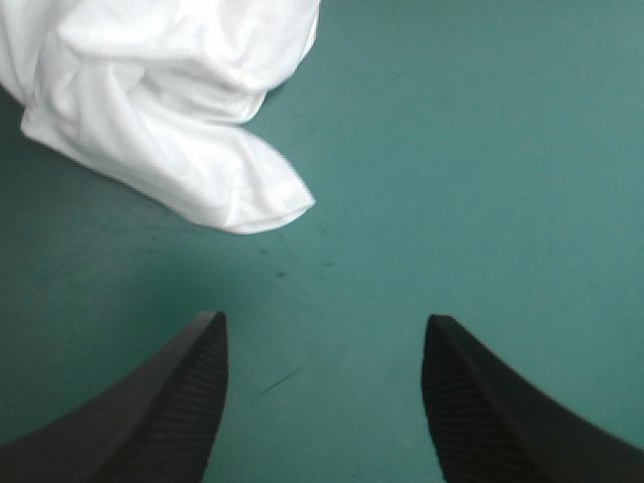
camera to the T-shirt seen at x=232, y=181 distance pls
about 30.9 centimetres
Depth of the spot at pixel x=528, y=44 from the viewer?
about 40.0 centimetres
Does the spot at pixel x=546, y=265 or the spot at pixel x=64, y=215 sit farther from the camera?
the spot at pixel x=546, y=265
